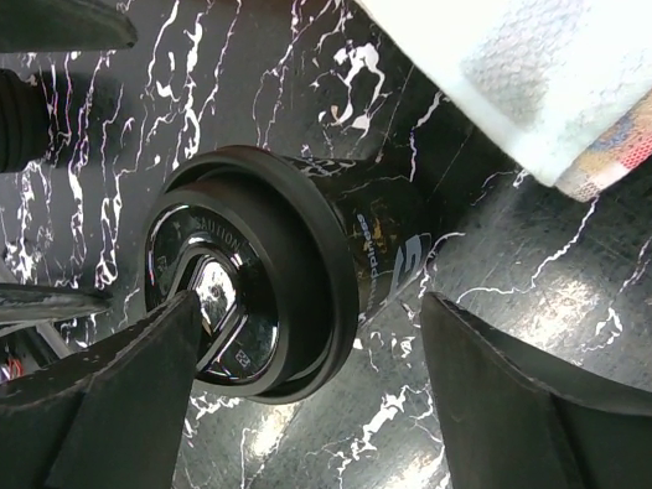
Looking through the camera, the spot at column 467, row 464 is about 10.6 centimetres away.
Going straight from the spot at column 467, row 464 to the spot at column 568, row 326 covers 11.9 centimetres.
The real-world distance between the spot at column 9, row 43 and the spot at column 367, row 344 is approximately 20.7 centimetres.
The spot at column 568, row 326 is at a depth of 20.2 centimetres.
For the spot at column 554, row 436 versus the spot at column 371, row 38, the deeper object is the spot at column 371, row 38.
Depth comparison of the spot at column 9, row 43 and the spot at column 367, row 344: the farther is the spot at column 367, row 344.
